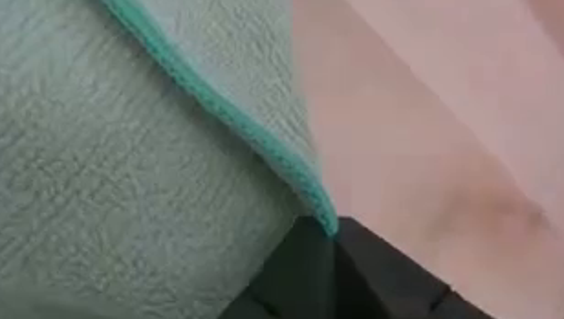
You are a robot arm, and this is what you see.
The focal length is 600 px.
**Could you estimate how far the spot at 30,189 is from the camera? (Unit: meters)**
0.123

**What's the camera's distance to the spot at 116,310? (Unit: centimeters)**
13.4

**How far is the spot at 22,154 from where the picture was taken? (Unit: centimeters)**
12.1

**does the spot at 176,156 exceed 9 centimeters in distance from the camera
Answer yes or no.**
yes

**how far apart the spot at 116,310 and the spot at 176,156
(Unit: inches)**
1.5

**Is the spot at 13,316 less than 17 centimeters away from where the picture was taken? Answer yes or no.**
yes

